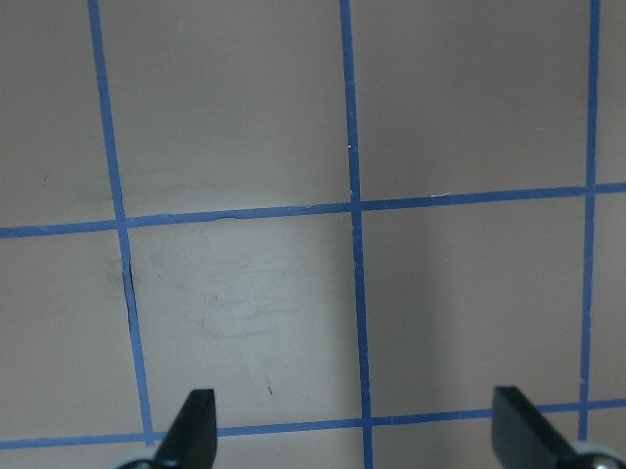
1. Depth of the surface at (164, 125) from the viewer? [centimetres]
It's roughly 44.7 centimetres from the lens.
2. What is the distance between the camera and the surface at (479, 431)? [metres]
Approximately 0.500 metres.
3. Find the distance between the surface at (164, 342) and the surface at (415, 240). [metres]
That's roughly 0.285 metres.
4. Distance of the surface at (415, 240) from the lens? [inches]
18.4 inches, roughly.
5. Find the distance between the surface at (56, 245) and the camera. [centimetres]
Roughly 46.4 centimetres from the viewpoint.
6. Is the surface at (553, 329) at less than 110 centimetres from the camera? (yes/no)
yes
